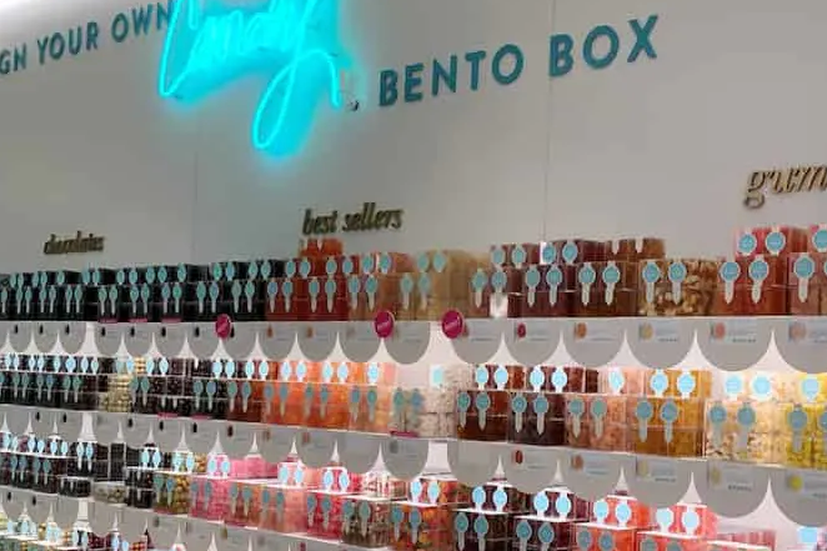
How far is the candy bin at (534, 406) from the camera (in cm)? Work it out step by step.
Opposite edges: (538, 367), (538, 446)
Real size ≈ 18.6 cm
Size in the image = 446 - 367 = 79 px
Focal length ≈ 1230 px
Distance = focal length × real size / size in the image = 1230 × 18.6 / 79 = 289.6 cm
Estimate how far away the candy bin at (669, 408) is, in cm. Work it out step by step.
Opposite edges: (669, 369), (669, 457)
Real size ≈ 19.2 cm
Size in the image = 457 - 369 = 88 px
Distance = focal length × real size / size in the image = 1230 × 19.2 / 88 = 268.4 cm
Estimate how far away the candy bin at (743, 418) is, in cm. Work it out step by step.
Opposite edges: (743, 372), (743, 463)
Real size ≈ 18.6 cm
Size in the image = 463 - 372 = 91 px
Distance = focal length × real size / size in the image = 1230 × 18.6 / 91 = 251.4 cm
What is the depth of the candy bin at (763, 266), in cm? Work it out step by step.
Opposite edges: (797, 229), (715, 314)
Real size ≈ 24.2 cm
Size in the image = √((797 - 715)² + (314 - 229)²) = 118 px
Distance = focal length × real size / size in the image = 1230 × 24.2 / 118 = 252.3 cm
